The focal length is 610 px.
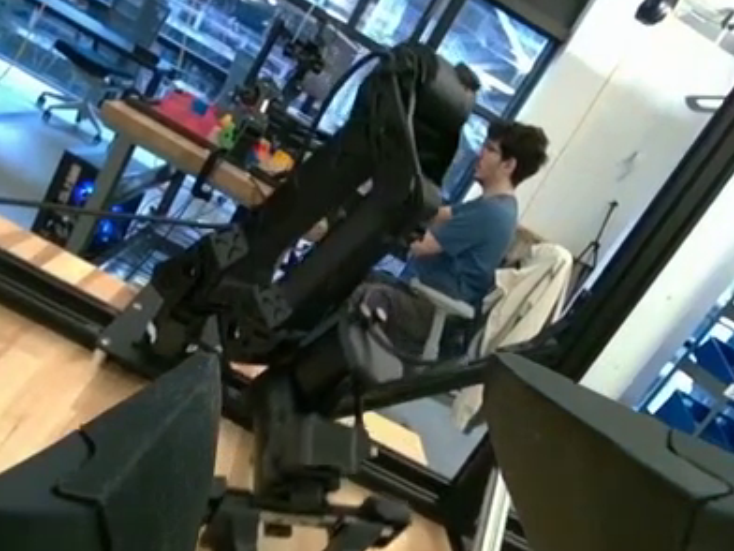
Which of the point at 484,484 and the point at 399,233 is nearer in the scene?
the point at 399,233

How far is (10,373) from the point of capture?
49.4 cm

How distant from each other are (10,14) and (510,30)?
3439 mm

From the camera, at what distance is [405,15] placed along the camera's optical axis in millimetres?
4060

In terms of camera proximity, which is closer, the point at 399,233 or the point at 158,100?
the point at 399,233

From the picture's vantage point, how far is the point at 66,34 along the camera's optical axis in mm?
3900

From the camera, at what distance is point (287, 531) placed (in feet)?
1.591

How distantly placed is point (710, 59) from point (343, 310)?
171.27 inches

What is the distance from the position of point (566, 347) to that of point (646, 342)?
12.380 ft

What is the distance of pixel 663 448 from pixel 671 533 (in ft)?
0.035

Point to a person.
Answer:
[482, 216]

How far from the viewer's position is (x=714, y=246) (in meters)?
3.917

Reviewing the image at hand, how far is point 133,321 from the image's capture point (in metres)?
0.633

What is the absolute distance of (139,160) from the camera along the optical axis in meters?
2.099

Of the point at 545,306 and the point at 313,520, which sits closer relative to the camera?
the point at 313,520

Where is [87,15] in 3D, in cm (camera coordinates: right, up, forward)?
(-186.0, 172.3, 384.7)

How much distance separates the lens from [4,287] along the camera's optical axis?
57.8 centimetres

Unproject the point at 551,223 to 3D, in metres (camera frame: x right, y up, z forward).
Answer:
(1.246, 0.352, 4.295)
